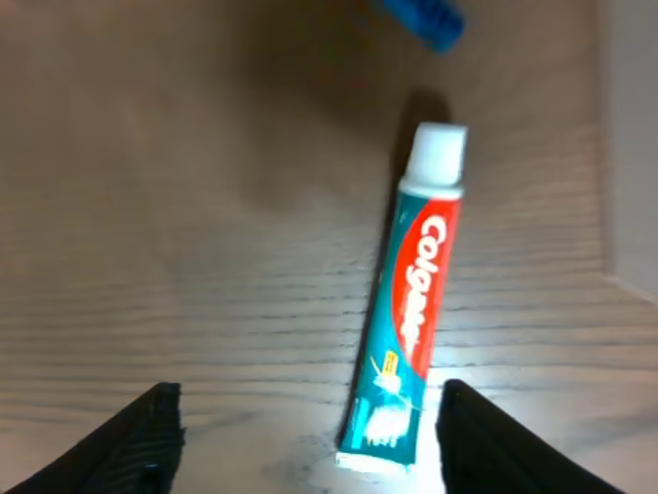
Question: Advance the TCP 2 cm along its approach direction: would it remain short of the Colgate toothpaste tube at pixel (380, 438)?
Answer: Yes

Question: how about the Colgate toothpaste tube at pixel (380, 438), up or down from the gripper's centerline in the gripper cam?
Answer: Down

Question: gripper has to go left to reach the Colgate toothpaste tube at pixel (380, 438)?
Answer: No

